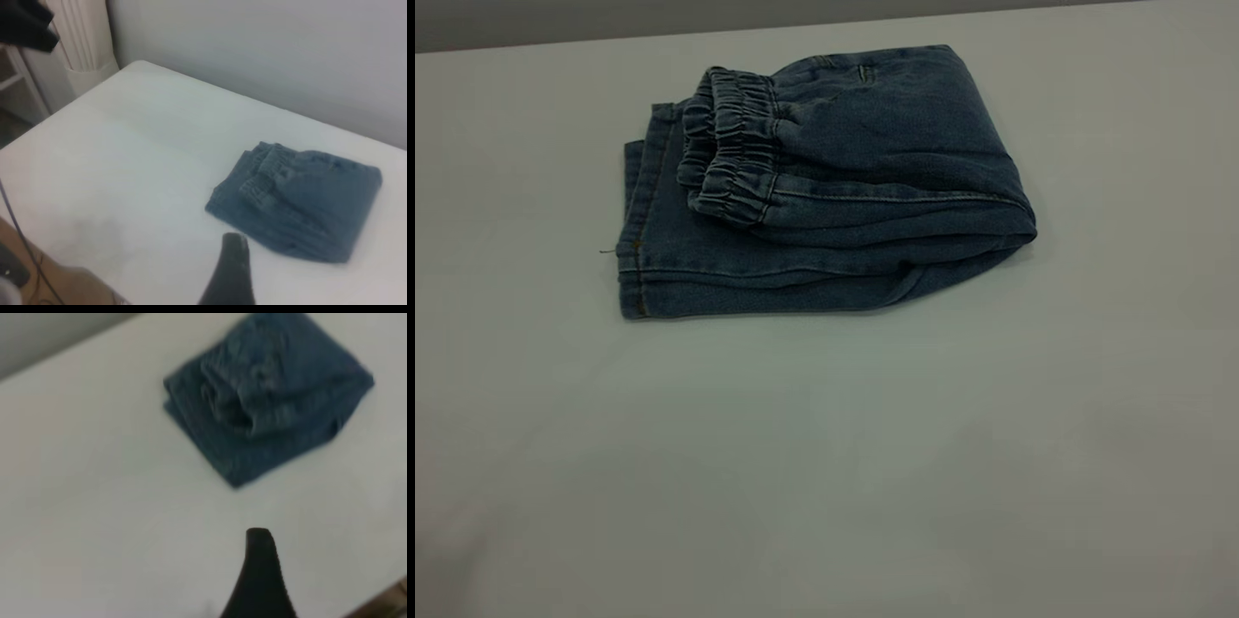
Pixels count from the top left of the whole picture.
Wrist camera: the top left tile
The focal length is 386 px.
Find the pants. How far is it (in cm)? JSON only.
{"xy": [299, 200], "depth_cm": 67.8}
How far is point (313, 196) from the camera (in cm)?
67.6
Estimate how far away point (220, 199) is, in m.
0.735
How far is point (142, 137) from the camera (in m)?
0.892
